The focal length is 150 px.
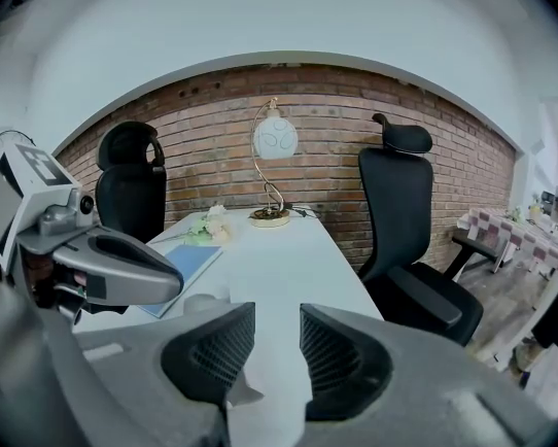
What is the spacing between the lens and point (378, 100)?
582 millimetres

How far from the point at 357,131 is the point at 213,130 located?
0.69m

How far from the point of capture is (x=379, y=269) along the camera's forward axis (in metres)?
0.55

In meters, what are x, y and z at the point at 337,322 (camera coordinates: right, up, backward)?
(0.031, -0.054, -0.072)

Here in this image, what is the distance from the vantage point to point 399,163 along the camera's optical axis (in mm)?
542

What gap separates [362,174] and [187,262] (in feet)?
1.99

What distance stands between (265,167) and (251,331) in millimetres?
705

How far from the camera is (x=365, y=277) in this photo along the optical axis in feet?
1.84

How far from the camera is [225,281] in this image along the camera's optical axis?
26.7 centimetres

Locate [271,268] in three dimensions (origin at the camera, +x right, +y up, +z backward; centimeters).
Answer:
(-1.6, -9.0, -30.3)

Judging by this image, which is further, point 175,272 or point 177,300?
point 177,300

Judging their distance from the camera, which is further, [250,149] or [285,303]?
[250,149]

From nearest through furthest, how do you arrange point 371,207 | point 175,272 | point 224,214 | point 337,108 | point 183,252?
point 175,272 → point 183,252 → point 224,214 → point 371,207 → point 337,108

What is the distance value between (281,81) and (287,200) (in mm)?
571

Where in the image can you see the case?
(202, 303)

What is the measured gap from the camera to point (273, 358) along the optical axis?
0.14 m

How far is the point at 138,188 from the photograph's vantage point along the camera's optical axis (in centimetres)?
39.5

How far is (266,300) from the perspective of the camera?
22.6 cm
